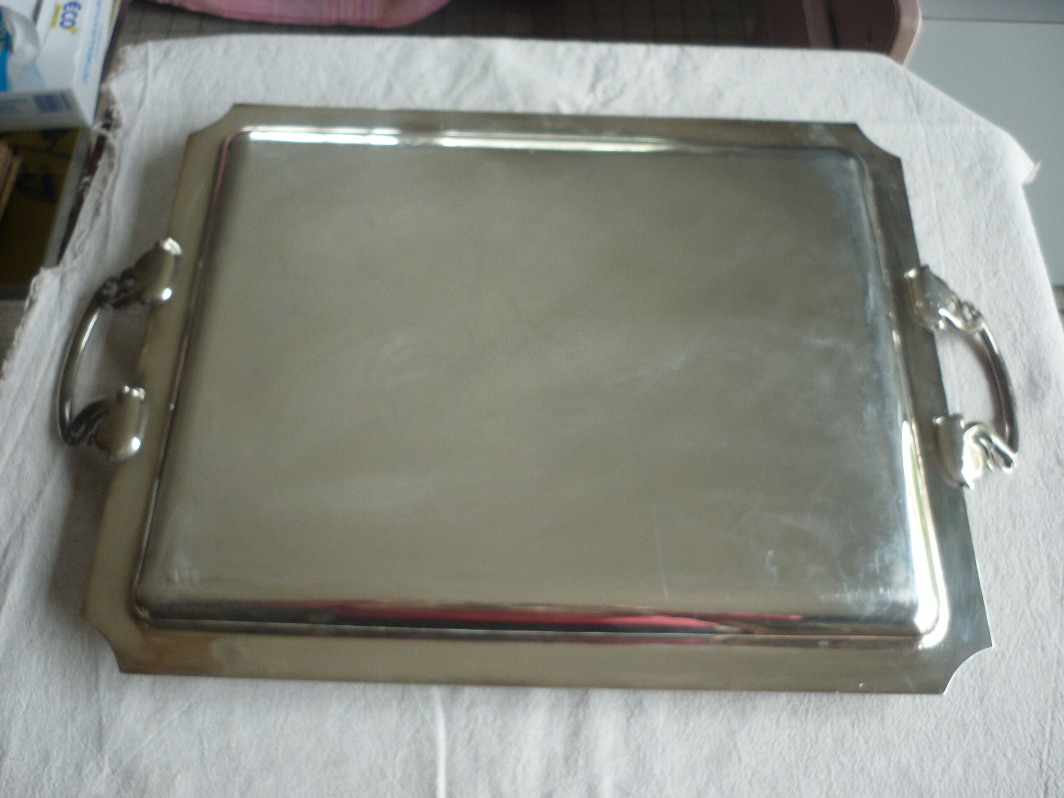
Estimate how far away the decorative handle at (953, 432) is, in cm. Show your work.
Opposite edges: (927, 267), (970, 488)
True size: about 13.5 cm
Apparent size = sqrt((970 - 927)^2 + (488 - 267)^2) = 225 px
Focal length: about 1010 px
Distance = focal length * true size / apparent size = 1010 * 13.5 / 225 = 60.6 cm
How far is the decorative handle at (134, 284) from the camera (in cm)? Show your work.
Opposite edges: (163, 239), (117, 462)
True size: about 13.5 cm
Apparent size = sqrt((163 - 117)^2 + (462 - 239)^2) = 228 px
Distance = focal length * true size / apparent size = 1010 * 13.5 / 228 = 59.8 cm
